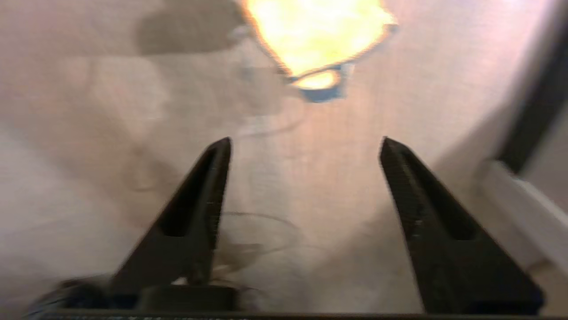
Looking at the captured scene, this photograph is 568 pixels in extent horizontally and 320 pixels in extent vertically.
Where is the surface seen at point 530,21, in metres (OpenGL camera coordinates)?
(0.297, 0.158, -0.331)

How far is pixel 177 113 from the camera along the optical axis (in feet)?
1.047

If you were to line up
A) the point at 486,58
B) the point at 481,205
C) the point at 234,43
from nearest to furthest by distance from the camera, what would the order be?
the point at 234,43 → the point at 486,58 → the point at 481,205

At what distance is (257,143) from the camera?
37.2 cm

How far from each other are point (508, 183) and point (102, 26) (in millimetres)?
603

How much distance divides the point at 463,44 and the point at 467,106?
0.337 feet

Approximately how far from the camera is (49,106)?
28.3cm

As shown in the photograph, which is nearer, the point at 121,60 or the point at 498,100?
the point at 121,60

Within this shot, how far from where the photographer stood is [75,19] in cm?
24.2

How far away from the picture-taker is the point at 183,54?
281mm

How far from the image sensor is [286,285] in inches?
25.72

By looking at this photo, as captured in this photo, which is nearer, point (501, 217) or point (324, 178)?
point (324, 178)

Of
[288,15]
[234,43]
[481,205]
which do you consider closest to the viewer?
[288,15]

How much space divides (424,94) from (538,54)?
158 mm

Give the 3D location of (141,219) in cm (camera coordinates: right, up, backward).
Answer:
(-20.3, -9.3, -41.3)

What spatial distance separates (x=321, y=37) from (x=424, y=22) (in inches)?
5.18

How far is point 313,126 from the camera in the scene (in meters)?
0.375

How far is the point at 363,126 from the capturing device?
1.291 feet

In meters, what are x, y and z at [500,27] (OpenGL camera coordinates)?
(0.260, 0.150, -0.329)

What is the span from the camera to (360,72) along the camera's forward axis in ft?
1.108

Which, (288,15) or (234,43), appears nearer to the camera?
(288,15)

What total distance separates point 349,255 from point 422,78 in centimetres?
41.4

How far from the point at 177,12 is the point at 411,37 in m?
0.250
